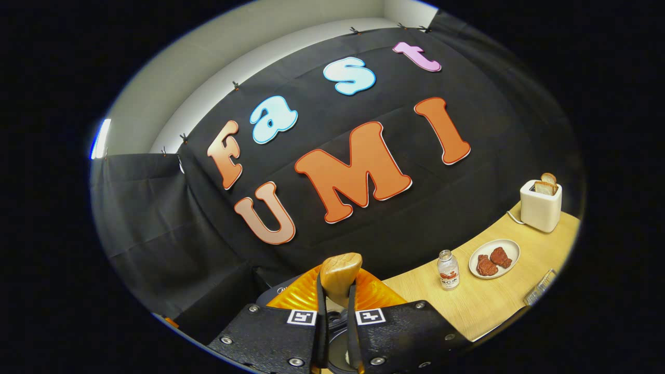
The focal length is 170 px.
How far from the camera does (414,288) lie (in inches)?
18.49

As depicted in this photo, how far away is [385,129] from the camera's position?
1.796 feet

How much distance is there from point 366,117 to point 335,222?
47.0 centimetres

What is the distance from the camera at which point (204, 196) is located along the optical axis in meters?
0.756

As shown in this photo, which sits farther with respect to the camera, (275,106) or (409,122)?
(275,106)

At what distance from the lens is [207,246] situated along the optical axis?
632mm

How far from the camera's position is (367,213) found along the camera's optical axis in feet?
2.022

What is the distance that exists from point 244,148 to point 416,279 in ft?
3.232

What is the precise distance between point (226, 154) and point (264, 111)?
30.4 cm

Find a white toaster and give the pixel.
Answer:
(540, 208)

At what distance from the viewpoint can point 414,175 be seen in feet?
1.839

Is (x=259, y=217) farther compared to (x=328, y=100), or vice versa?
(x=259, y=217)

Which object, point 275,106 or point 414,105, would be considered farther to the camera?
point 275,106

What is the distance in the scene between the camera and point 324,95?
562 mm

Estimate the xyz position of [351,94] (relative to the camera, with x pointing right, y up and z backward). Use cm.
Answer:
(6.4, 42.1, -54.2)

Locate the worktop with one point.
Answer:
(483,306)

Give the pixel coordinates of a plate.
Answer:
(506, 248)

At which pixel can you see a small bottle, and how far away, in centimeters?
(448, 269), 33.5 centimeters

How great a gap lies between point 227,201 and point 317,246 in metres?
0.534

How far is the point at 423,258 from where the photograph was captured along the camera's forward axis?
610mm

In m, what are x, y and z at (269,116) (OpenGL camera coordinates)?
(-0.284, 0.366, -0.617)

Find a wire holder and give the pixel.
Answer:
[540, 293]
